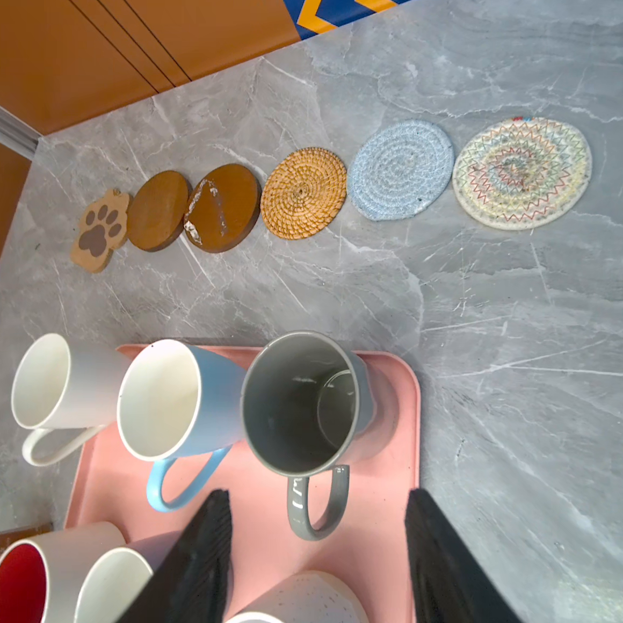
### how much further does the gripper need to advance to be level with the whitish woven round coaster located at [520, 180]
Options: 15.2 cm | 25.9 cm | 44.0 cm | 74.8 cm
25.9 cm

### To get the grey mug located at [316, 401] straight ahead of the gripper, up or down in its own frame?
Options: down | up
down

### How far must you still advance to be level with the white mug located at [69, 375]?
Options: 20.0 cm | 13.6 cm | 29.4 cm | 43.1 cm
20.0 cm

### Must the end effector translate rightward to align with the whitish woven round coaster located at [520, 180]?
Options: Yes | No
Yes

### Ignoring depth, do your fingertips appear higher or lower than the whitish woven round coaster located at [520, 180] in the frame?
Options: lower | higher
lower

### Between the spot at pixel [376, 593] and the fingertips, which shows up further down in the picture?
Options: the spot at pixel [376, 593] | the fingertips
the spot at pixel [376, 593]

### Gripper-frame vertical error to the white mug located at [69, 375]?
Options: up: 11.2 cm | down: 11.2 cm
down: 11.2 cm

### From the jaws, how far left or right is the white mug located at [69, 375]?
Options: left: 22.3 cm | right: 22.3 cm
left: 22.3 cm

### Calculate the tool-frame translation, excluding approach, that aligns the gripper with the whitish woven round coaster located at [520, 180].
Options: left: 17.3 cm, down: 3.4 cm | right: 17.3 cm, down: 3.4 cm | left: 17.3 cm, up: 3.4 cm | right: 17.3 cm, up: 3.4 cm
right: 17.3 cm, up: 3.4 cm

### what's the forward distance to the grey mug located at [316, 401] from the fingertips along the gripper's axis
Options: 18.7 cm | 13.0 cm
18.7 cm

